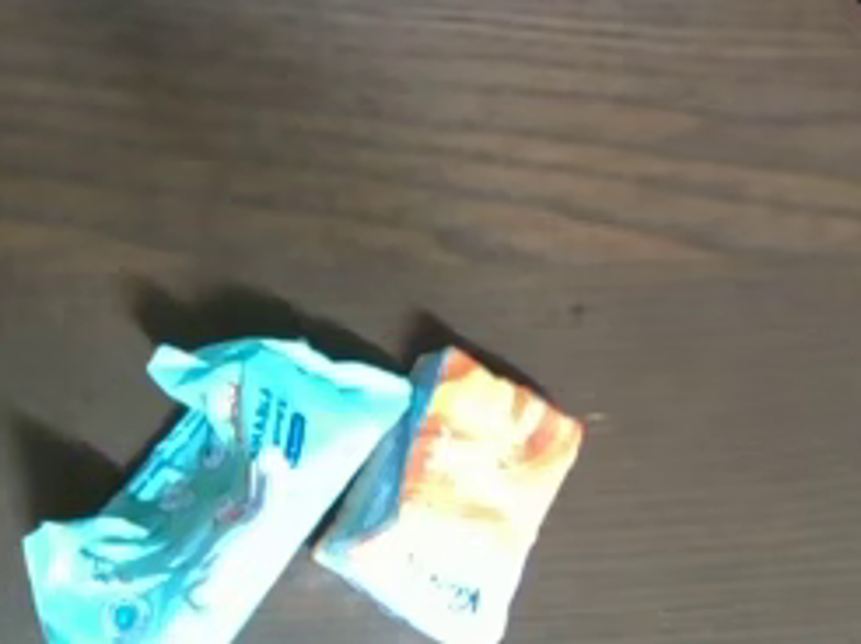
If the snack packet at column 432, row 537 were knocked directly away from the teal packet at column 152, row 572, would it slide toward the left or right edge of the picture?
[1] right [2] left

[1]

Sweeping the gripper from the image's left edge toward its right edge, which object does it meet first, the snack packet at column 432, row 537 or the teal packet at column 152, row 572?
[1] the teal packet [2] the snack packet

[1]

